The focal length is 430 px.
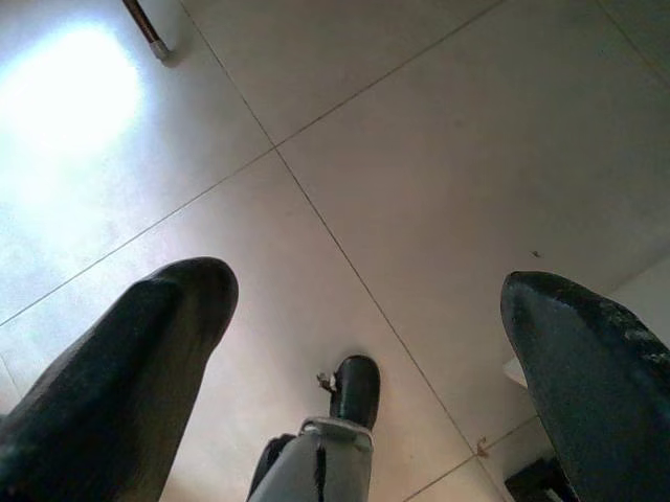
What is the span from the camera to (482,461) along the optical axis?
0.61 meters

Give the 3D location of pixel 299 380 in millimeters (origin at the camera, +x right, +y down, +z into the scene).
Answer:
(-54, 203, 642)

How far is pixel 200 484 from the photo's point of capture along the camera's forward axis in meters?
0.64

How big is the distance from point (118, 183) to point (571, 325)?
2.545 ft

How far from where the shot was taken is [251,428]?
63.9 cm

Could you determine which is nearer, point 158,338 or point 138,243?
point 158,338

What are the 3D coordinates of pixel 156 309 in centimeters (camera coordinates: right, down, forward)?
(-2.9, 1.0, 6.8)

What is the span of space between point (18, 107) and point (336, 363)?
737 mm

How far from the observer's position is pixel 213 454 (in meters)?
0.64

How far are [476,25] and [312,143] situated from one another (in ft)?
1.07

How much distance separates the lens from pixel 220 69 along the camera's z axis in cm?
72.1

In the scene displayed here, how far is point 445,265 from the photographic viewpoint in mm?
635

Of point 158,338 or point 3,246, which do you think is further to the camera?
point 3,246

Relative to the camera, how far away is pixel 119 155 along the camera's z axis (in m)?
0.73

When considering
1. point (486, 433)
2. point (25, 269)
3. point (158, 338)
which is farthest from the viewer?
point (25, 269)

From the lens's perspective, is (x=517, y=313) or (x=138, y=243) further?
(x=138, y=243)

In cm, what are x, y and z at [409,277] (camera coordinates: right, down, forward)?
(11.2, 4.8, 64.0)

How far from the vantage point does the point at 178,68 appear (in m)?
0.73

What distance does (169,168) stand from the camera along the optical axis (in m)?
0.71

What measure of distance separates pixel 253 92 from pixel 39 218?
1.424 ft

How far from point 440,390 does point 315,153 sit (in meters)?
0.41

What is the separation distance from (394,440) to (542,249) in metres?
0.36

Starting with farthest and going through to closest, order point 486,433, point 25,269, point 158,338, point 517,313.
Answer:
point 25,269 > point 486,433 > point 517,313 > point 158,338
